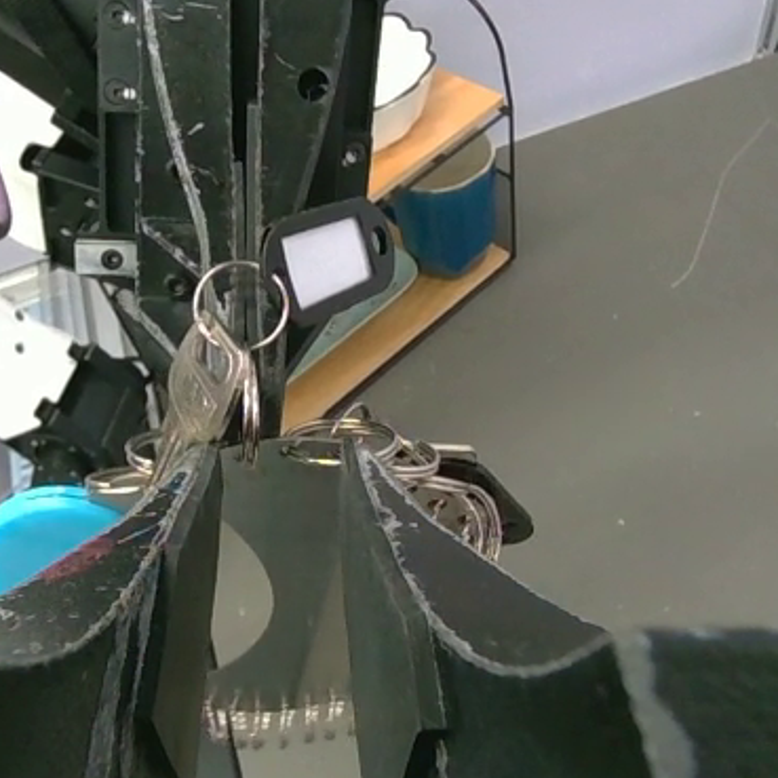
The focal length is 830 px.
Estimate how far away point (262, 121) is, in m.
0.181
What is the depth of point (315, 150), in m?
0.181
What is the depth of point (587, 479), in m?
0.579
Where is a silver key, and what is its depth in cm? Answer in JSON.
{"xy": [209, 372], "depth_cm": 15.7}
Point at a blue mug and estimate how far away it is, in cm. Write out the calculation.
Position in the image: (443, 214)
Edge pixels: (409, 249), (494, 187)
Size in the image = sqrt((494 - 409)^2 + (249 - 187)^2) = 105 px
Real size ≈ 8.4 cm
Depth = focal length * real size / size in the image = 830 * 8.4 / 105 = 66.4 cm
